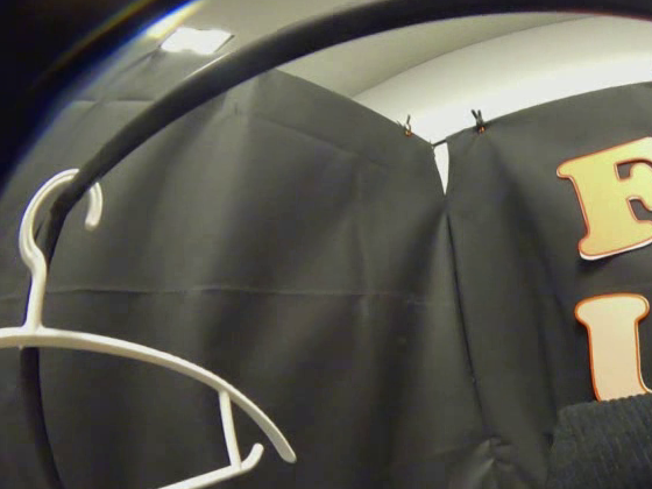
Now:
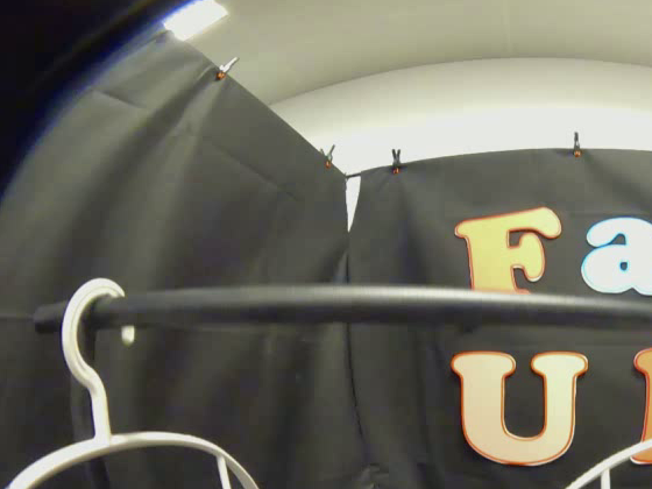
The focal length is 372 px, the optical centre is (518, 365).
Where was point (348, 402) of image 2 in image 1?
[462, 362]
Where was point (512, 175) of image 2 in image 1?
[604, 116]
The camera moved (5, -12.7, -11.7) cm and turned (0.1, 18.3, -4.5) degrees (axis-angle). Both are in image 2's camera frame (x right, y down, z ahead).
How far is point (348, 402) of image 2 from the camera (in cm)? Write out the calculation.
Same point in image 1: (462, 362)
Lens distortion: too large to triangulate
Depth by eye ≈ 84.8 cm
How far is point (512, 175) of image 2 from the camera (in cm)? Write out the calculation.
Same point in image 1: (604, 116)
Lens distortion: too large to triangulate
Depth by eye ≈ 90.9 cm
